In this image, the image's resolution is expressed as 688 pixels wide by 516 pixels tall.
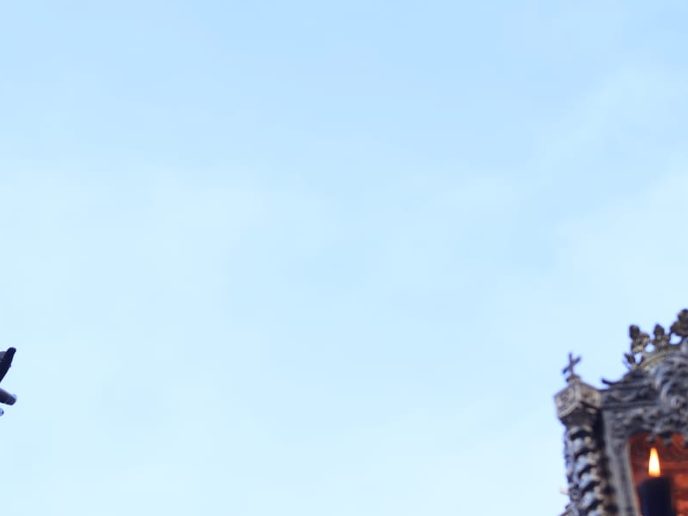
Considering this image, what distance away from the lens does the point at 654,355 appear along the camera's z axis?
8.38 m

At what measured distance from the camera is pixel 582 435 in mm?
8241

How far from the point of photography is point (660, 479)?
8391 millimetres

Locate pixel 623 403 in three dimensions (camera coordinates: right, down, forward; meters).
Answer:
(1.19, 0.62, 8.28)

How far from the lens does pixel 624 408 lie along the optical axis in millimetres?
8281

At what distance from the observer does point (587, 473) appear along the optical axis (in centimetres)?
818

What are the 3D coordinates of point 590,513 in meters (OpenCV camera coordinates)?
(1.04, 1.08, 8.17)

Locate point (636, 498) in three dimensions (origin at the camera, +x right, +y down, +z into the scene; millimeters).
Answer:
(1240, 1020, 8252)

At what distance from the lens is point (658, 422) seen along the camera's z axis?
8.25 metres

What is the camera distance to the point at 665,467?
8.40 meters

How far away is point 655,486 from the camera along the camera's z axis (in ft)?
27.4

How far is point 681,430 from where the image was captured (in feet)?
27.0
